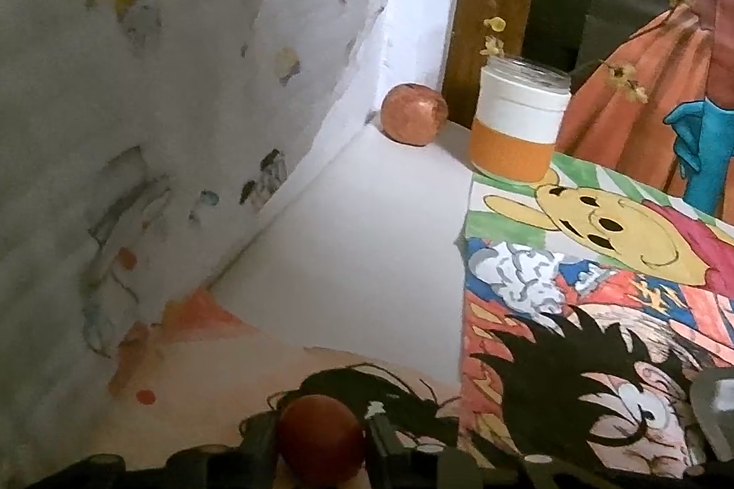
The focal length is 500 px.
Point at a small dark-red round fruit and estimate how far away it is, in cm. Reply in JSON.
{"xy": [320, 441], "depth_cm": 14.9}
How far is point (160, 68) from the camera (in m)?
0.112
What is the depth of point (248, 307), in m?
0.237
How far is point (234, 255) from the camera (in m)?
0.268
